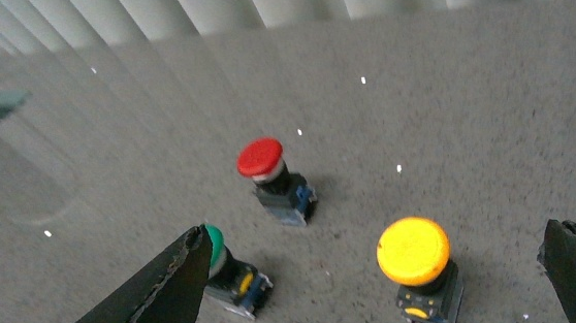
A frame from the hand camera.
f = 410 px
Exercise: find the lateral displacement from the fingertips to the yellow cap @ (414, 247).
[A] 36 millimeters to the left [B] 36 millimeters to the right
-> B
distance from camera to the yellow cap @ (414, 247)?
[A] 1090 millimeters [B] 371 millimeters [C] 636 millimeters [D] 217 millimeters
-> D
